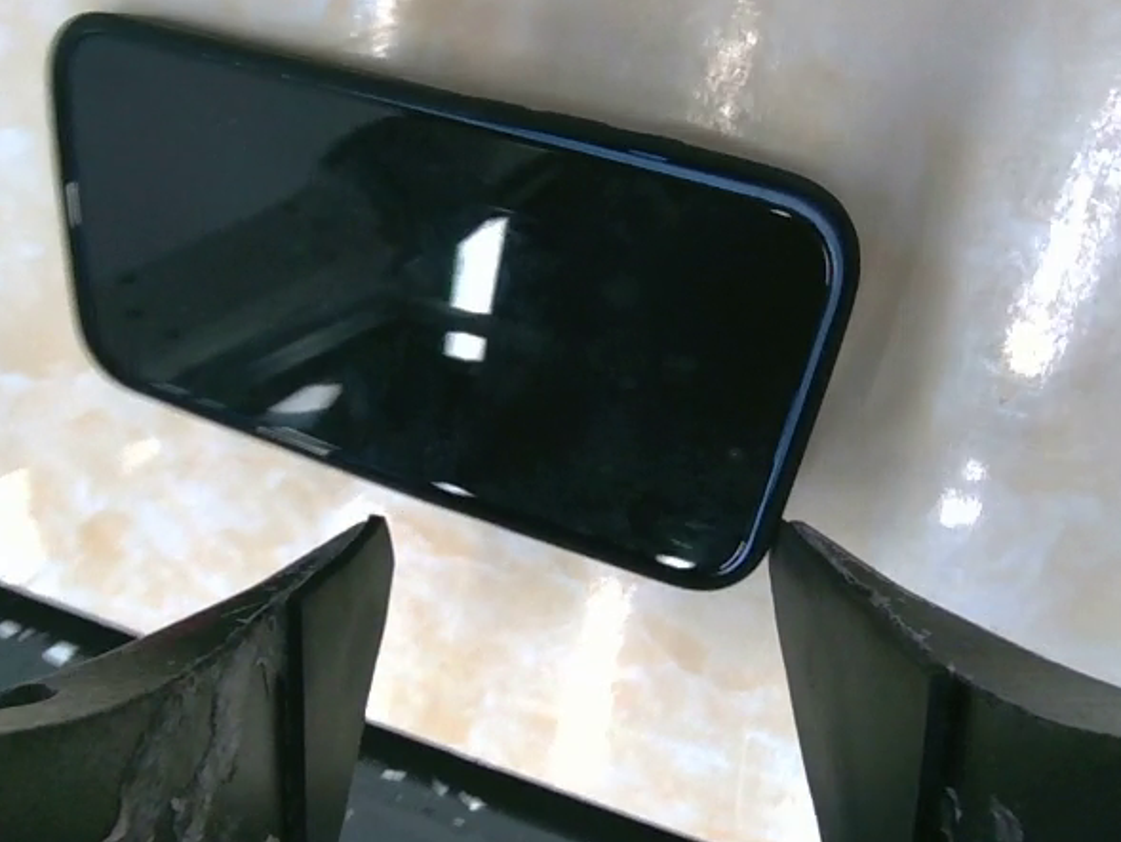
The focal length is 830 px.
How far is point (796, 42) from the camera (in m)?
0.128
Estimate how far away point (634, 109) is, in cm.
13.9
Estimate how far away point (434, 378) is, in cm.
15.7
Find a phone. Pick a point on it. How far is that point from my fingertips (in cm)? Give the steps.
Where the fingertips would meet: at (580, 538), depth ≈ 14.9 cm
Phone: at (442, 286), depth ≈ 14.8 cm
Forward = object depth - fingertip depth = 14.8 - 14.9 = -0.1 cm
Right of the fingertips ≈ -2.5 cm
Down from the fingertips ≈ -4.5 cm
Distance = √(forward² + right² + down²) = √((-0.1)² + (-2.5)² + (-4.5)²) = 5.1 cm
